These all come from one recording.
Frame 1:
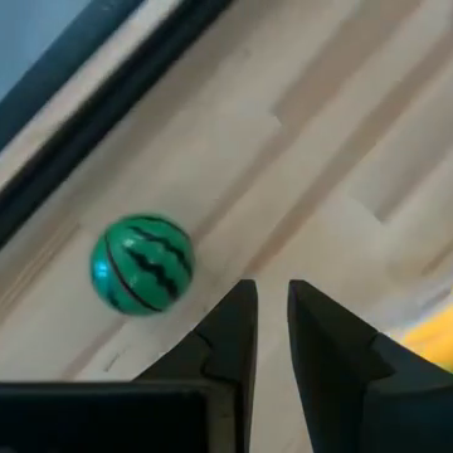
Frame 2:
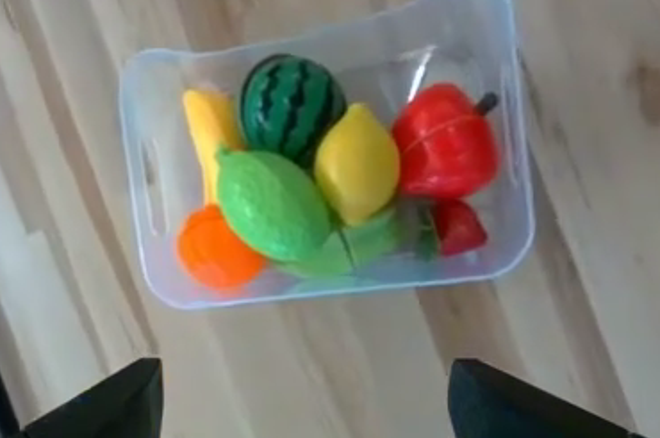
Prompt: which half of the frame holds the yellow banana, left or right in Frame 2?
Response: left

